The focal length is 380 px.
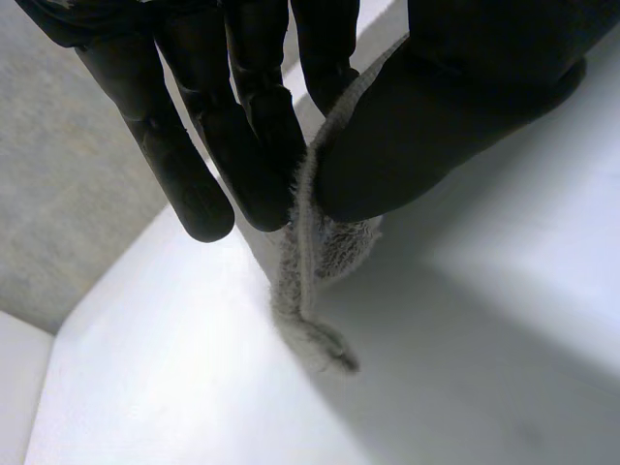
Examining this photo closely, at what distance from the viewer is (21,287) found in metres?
0.554

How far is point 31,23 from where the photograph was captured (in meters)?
0.483

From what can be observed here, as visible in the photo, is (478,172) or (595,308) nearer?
(595,308)

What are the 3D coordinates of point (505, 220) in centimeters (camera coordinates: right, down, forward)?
(8.5, -0.7, 16.6)

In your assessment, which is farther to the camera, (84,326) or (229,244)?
(84,326)

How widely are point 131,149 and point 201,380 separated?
1.466 feet

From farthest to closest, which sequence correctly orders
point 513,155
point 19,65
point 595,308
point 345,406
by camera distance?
point 19,65 > point 513,155 > point 345,406 > point 595,308

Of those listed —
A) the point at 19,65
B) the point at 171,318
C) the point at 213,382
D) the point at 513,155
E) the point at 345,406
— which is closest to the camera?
the point at 345,406

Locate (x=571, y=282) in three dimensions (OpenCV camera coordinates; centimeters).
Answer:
(9.2, 1.6, 13.3)

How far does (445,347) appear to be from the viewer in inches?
5.81

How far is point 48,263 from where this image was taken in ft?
1.842

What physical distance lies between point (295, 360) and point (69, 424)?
27.3 centimetres

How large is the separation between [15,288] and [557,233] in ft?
2.193

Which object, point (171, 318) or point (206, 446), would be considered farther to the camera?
point (171, 318)

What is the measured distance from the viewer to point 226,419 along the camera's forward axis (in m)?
0.201

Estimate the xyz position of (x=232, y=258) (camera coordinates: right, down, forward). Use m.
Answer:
(-0.066, 0.019, 0.324)

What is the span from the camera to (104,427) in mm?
288

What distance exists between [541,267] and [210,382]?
19.0 centimetres

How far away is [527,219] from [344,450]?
12.0 cm

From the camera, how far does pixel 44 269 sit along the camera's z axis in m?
0.561

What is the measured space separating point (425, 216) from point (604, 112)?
8.9 centimetres

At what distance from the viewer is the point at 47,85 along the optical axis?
19.93 inches

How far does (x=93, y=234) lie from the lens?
0.579 m
